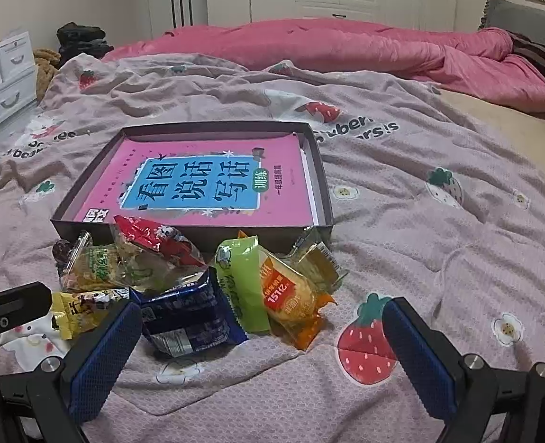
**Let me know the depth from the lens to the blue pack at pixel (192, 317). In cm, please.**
18.4 centimetres

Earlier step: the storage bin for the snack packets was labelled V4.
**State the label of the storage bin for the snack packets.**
V4

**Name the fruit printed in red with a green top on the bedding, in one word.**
Strawberry

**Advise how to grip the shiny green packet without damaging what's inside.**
Pinch it gently by its edge.

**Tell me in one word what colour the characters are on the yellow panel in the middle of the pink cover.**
Black, but the panel is blue

